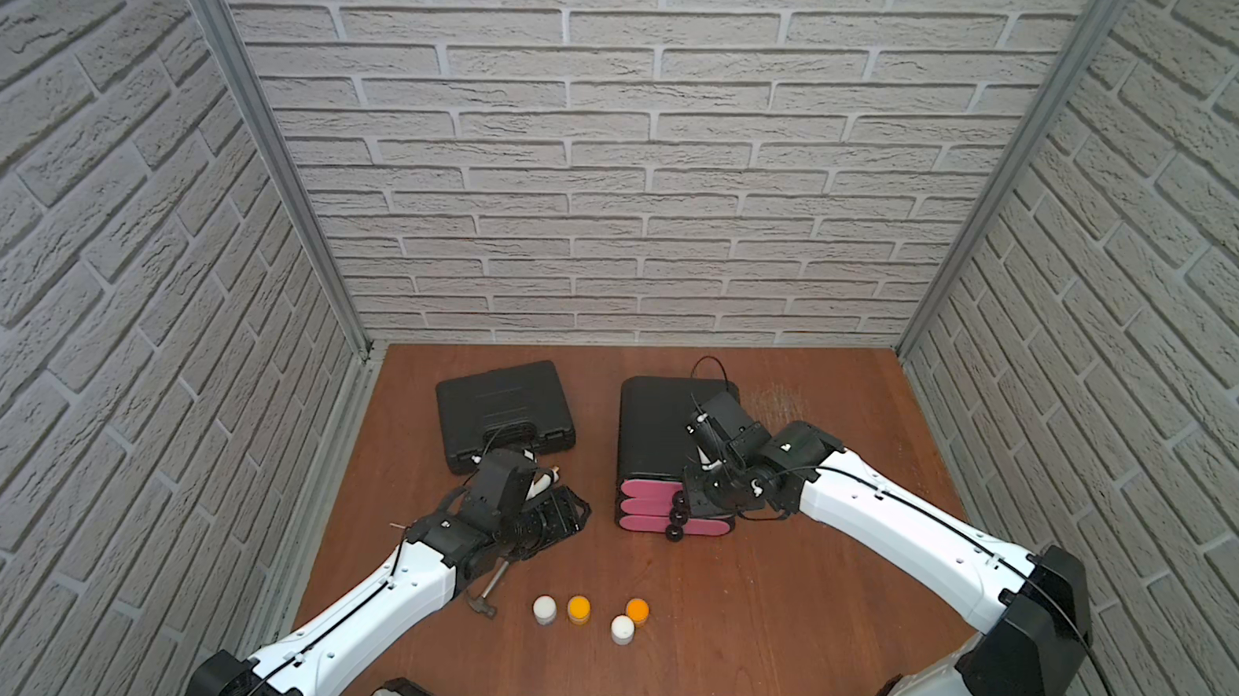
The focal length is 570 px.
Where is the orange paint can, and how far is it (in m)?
(637, 609), 0.856 m
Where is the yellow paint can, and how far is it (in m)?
(579, 610), 0.845 m
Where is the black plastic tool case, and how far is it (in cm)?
(531, 398), 107.6 cm
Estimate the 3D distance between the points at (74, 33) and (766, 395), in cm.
110.3
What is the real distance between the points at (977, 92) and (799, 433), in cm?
68.4
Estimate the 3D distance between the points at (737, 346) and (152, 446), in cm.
102.8
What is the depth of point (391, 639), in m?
0.517
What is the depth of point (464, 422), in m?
1.033
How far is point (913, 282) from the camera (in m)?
1.140
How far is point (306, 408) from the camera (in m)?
1.050
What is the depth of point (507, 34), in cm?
79.9
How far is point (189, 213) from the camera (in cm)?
74.5
